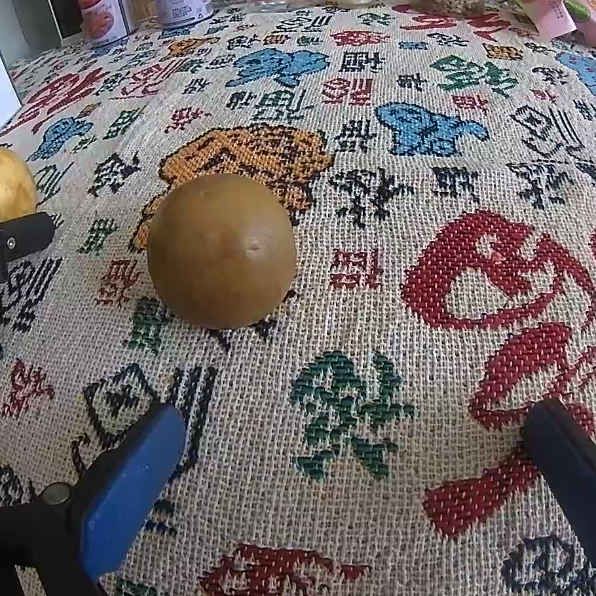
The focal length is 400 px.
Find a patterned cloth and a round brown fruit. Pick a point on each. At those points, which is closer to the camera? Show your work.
Patterned cloth: at (519, 218), depth ≈ 15.6 cm
Round brown fruit: at (221, 244), depth ≈ 10.6 cm
Comparison: 10.6 < 15.6
Closer to the camera: round brown fruit
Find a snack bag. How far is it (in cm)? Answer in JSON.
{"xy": [560, 8], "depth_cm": 26.7}
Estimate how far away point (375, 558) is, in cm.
8.8
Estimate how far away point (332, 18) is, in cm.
32.2
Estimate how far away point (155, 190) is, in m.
0.17
